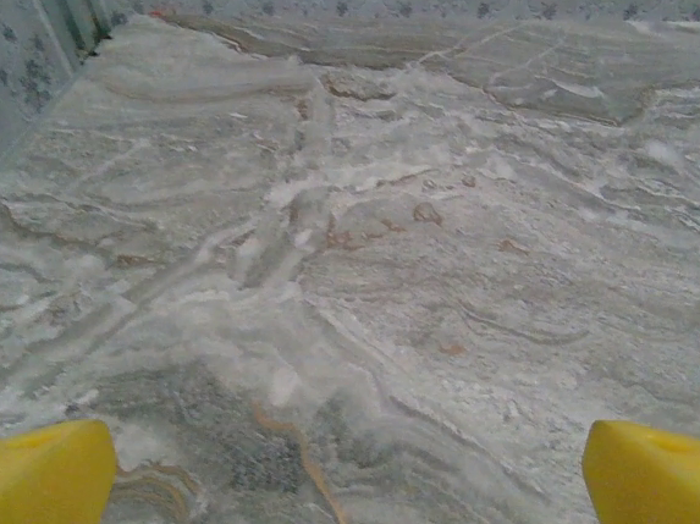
1. Of point <11, 353> and point <263, 210>, which sits deeper in the scene?
point <263, 210>
2. What's the camera depth reading for point <31, 51>?
359 mm
3. Would you say point <106, 125> lies more than 410 mm from where the camera is? Write 1 for yes and 0 for no.
0
4. Tell me which of point <285, 358> and point <689, 7> is more distant from the lens.
point <689, 7>
5. Now find how far point <11, 353> is from point <106, 125>.
150 mm
6. What distance is point <125, 209> from the camera at?
229 mm
